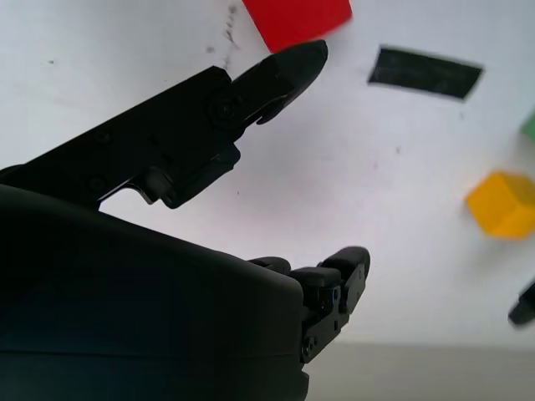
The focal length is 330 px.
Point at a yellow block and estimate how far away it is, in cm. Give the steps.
Position in the image: (501, 204)
Edges: (499, 170), (499, 238)
Size in pixels = 238 − 170 = 68 px
Real size ≈ 6.7 cm
Depth = focal length × real size / size in pixels = 330 × 6.7 / 68 = 32.5 cm
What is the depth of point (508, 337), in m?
0.728
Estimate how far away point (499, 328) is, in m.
0.681
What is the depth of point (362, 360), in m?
0.697
